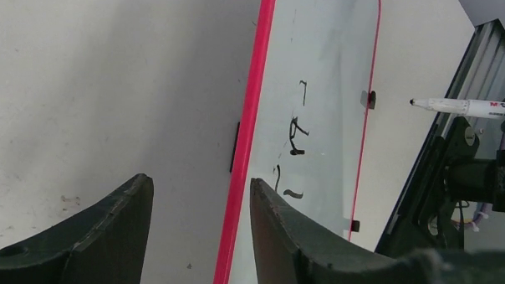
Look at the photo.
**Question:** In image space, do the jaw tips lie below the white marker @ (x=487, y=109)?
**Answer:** yes

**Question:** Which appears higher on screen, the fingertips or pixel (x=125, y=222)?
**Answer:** the fingertips

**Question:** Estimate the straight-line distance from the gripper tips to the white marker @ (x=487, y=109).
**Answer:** 17.6 centimetres

